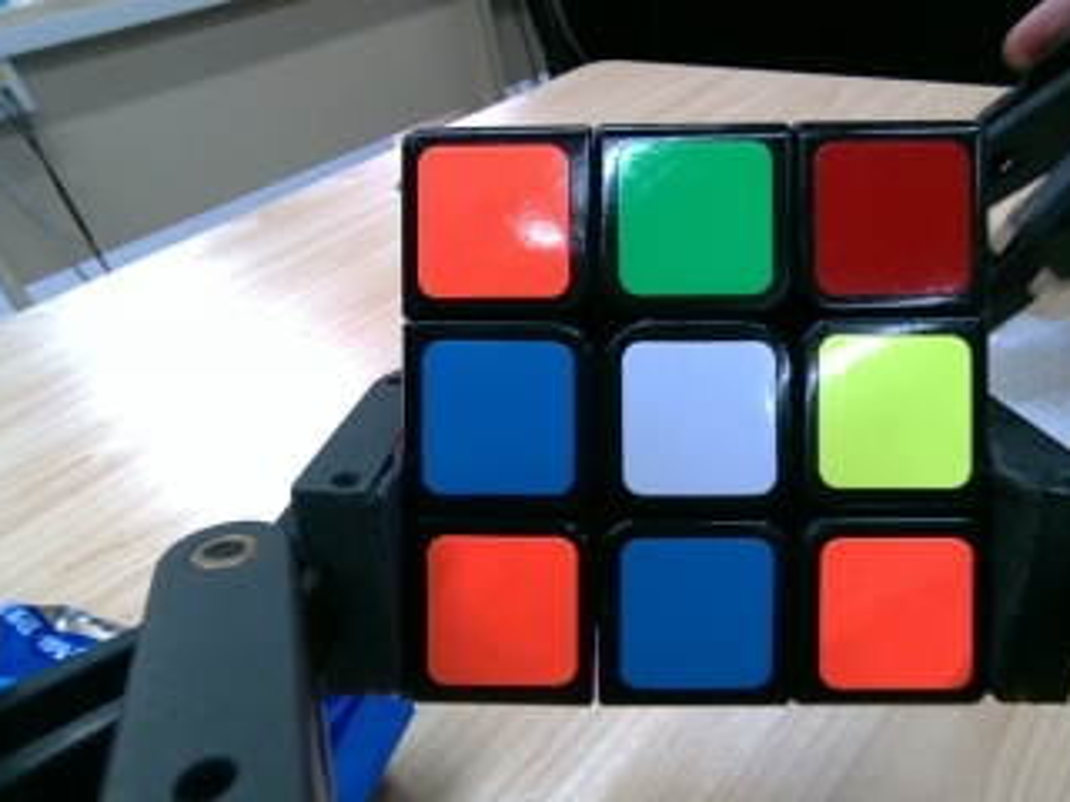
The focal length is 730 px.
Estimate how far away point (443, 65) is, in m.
1.780
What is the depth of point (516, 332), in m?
0.076
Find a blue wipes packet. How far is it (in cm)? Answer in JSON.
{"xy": [41, 633], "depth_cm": 19.1}
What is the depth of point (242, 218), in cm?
46.1
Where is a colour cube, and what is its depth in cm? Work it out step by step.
Position in the image: (697, 499)
Edges: (407, 417), (986, 411)
Size in the image = sqrt((986 - 407)^2 + (417 - 411)^2) = 579 px
Actual size ≈ 6.1 cm
Distance from the camera = focal length * actual size / size in the image = 730 * 6.1 / 579 = 7.7 cm
